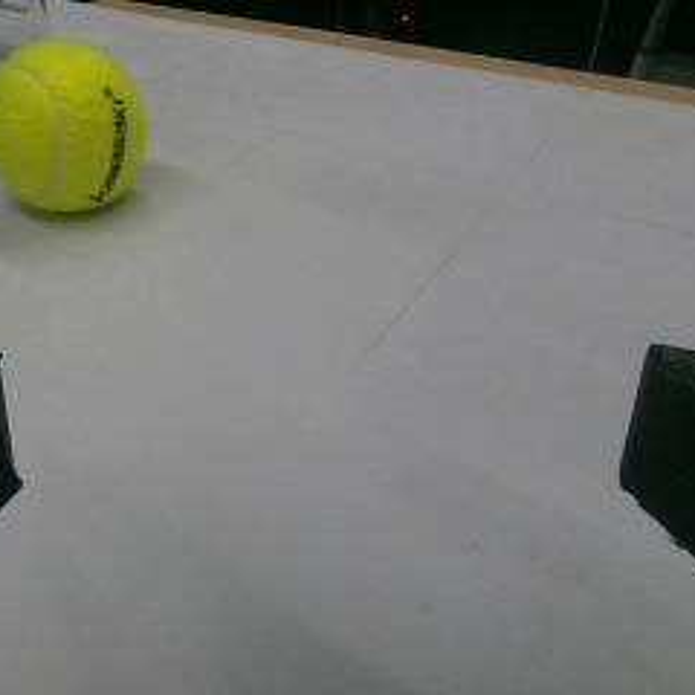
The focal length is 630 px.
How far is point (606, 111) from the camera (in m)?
0.339
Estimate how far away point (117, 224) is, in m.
0.259
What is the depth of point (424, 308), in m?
0.212
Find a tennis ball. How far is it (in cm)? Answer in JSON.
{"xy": [62, 108], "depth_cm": 22.5}
